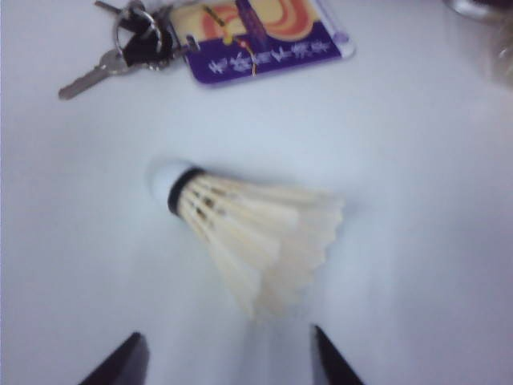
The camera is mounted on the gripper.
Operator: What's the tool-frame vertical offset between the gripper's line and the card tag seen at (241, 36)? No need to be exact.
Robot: 5 cm up.
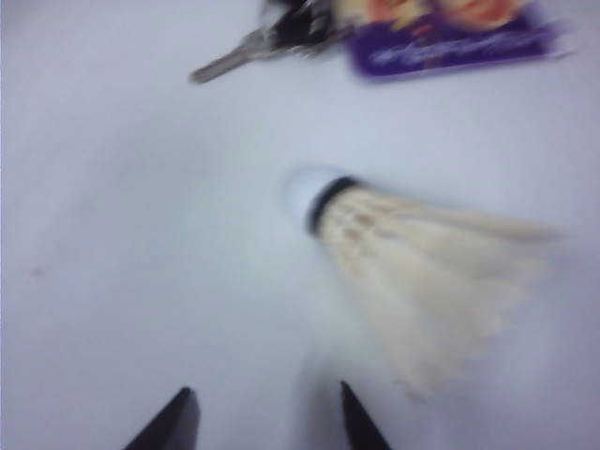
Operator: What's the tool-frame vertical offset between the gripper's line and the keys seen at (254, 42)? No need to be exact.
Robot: 6 cm up.
